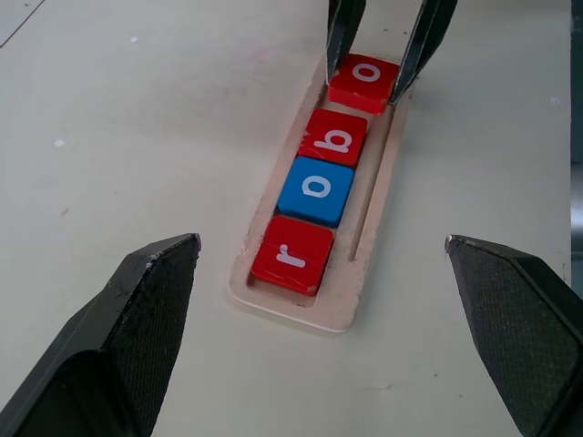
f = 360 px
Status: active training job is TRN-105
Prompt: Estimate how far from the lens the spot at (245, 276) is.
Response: 166 millimeters

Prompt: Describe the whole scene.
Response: A narrow wooden tray on a pale tabletop holds a row of red and blue blocks marked with white letters. Two dark fingers at the top are at either side of the red block at the far end. The black jaws of a nearer gripper frame the lower left and right of the view.

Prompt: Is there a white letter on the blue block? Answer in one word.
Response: Yes

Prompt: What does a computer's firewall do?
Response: Filters network traffic

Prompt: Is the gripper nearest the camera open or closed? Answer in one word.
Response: Open

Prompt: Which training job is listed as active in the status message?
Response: The active training job is TRN-105.

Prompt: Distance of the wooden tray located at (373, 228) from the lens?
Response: 170 millimeters

